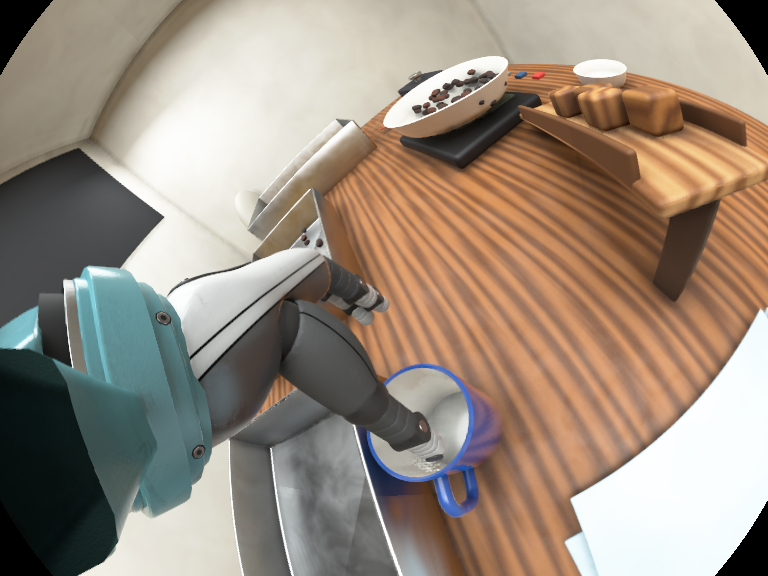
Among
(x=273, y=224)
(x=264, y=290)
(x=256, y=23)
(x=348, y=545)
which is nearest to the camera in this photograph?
(x=264, y=290)

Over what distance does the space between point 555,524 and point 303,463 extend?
1.095 feet

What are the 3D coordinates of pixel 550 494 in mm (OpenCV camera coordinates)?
(143, 177, 145)

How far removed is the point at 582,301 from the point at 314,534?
43.6 cm

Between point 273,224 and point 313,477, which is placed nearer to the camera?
point 313,477

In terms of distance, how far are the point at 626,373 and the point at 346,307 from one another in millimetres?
255

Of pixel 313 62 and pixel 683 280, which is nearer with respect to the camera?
pixel 683 280

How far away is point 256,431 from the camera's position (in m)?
0.33

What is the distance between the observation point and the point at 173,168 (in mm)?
1503

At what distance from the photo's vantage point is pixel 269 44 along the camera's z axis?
121.3 centimetres

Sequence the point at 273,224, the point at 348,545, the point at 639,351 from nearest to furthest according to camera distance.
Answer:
the point at 639,351, the point at 348,545, the point at 273,224

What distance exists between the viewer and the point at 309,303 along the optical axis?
9.0 cm

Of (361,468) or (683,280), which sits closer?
(683,280)

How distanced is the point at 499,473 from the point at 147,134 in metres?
2.63

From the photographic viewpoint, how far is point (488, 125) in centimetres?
41.0

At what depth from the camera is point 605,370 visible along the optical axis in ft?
0.56

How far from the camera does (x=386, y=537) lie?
13.3cm

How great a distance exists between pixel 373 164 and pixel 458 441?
28.99 inches

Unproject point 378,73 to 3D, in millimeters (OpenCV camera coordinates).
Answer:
(-43, -1690, 1604)

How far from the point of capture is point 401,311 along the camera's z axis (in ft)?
1.21

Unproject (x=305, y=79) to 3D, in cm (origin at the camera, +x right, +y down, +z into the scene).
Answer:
(-58.7, -155.9, 148.6)

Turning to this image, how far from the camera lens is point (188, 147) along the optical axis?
1.47 meters

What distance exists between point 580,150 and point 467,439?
9.76 inches
